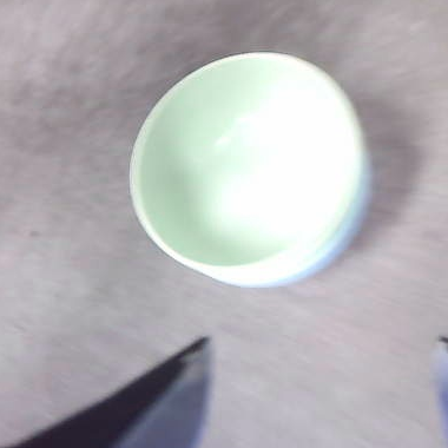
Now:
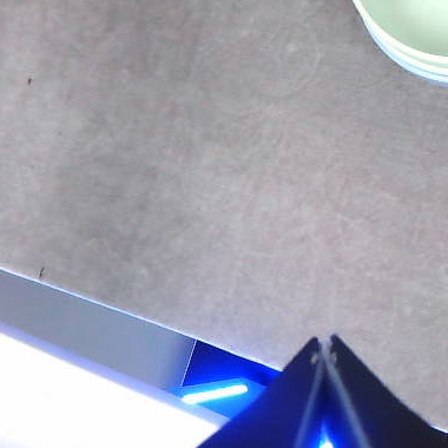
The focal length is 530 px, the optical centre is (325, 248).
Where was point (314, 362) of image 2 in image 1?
on the gripper
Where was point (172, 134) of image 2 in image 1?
[184, 317]
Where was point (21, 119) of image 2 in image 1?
[17, 273]
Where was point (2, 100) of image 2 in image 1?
[0, 250]
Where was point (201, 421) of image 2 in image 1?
out of view
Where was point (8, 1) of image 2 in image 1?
[29, 149]
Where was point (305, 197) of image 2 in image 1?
[321, 409]
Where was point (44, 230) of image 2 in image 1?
[16, 402]
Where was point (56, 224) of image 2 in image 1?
[32, 397]
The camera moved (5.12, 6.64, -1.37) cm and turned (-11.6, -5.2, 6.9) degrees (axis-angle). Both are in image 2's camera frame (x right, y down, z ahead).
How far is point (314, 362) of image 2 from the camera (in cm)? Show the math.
Match in image 1: it moves with the camera, so can't triangulate
Depth: about 11.3 cm
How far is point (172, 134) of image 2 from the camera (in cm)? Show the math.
Match in image 1: (184, 317)
Lens distortion: small
Without the rotation = (184, 317) rotated by (11.6, 5.2, -6.9) degrees = (238, 222)
Shift in y = 222 - 134 = 88 px
Pixels from centre = 222 - 248 = -26 px
Depth = (focal length * move down - pixels from centre * move ahead) / shift = (530 * 6.64 - (-26) * (-1.37)) / 88 = (3519.2 - 35.62) / 88 = 3483.58 / 88 = 39.6 cm
